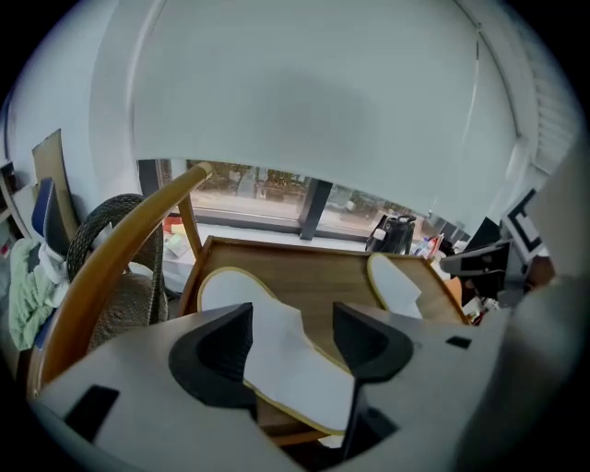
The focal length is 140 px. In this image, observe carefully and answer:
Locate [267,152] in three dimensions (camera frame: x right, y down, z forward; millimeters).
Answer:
(-101, -315, 476)

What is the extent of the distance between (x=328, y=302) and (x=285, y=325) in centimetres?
8.8

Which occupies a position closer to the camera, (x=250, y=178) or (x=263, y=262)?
(x=263, y=262)

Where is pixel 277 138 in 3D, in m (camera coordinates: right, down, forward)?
(-0.061, -0.358, 0.451)

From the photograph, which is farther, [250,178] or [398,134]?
[250,178]

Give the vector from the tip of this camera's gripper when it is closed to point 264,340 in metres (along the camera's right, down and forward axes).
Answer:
(-0.047, 0.080, 0.041)

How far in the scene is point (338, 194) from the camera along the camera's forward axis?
3.187 feet

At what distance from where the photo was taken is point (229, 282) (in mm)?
189

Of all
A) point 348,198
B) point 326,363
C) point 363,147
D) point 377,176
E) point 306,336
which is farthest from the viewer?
point 348,198

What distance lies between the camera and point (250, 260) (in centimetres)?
24.7

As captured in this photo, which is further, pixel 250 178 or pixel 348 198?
pixel 348 198

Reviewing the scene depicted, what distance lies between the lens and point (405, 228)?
0.684 m

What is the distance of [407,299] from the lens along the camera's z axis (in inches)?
9.43

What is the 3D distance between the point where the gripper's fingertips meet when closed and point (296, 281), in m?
0.132

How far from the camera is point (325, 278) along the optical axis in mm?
257

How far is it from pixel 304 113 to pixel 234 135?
10.45 inches

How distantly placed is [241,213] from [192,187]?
26.36 inches

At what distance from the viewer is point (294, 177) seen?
0.793 m

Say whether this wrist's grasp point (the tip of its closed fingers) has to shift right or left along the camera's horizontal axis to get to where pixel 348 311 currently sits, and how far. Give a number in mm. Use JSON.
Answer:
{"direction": "right", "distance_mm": 24}

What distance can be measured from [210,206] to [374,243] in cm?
105.1

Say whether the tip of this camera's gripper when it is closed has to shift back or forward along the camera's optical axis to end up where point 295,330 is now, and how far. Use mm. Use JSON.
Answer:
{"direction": "forward", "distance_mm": 59}

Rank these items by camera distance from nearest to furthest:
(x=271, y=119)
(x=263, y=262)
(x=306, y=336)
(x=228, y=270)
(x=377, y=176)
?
(x=306, y=336), (x=228, y=270), (x=263, y=262), (x=271, y=119), (x=377, y=176)

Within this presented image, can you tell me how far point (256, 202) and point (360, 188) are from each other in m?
0.614

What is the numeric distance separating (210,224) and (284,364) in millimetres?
788

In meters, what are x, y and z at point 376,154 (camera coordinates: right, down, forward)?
(0.363, -0.362, 0.514)

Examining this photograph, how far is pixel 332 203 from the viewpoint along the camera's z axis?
1006 millimetres

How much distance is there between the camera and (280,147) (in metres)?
0.470
